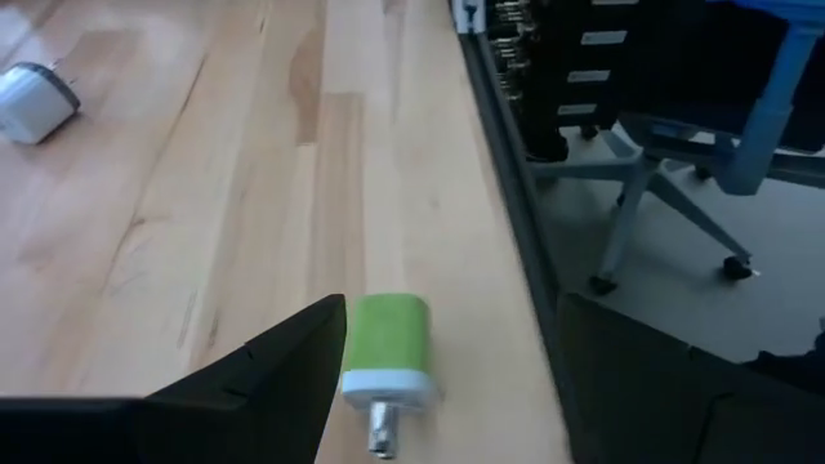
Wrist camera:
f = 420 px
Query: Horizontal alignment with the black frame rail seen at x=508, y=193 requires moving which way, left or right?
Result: Right
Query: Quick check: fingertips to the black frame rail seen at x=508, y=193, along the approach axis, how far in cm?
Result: 11.4cm
